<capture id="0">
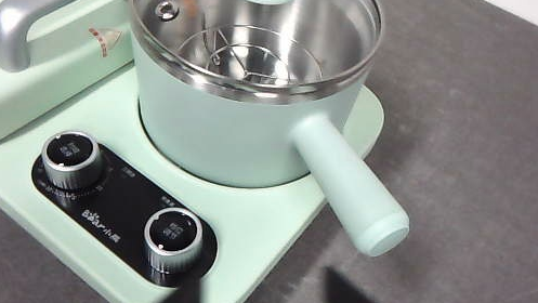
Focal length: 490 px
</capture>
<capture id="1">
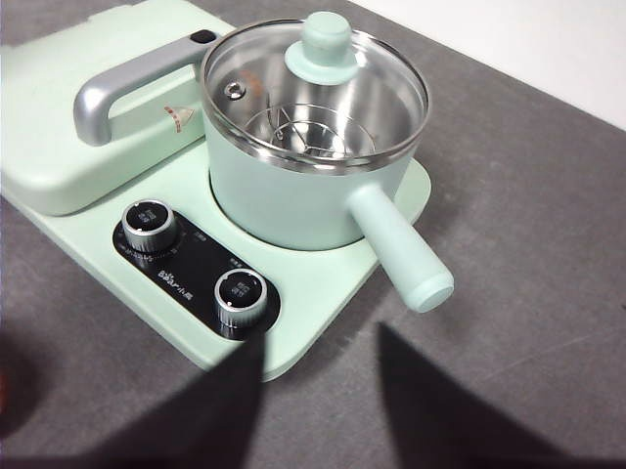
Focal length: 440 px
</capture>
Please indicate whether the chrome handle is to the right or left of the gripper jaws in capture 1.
left
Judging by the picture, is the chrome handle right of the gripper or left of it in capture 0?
left
